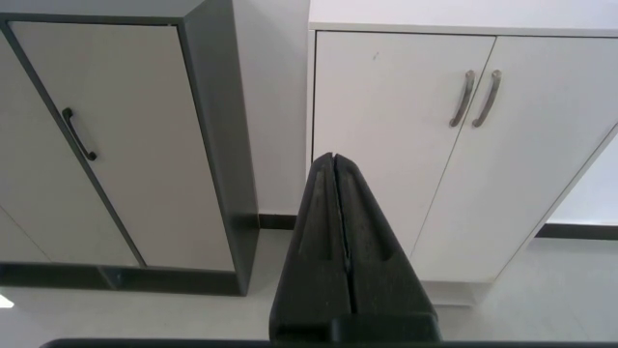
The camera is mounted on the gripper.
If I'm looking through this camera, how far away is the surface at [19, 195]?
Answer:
673 mm
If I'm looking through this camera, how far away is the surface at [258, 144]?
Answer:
895 mm
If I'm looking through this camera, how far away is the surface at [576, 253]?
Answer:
1043 mm
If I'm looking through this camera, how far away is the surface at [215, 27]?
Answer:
546 mm
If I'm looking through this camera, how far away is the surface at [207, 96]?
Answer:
520 mm
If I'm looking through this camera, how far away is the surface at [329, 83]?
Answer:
467 mm
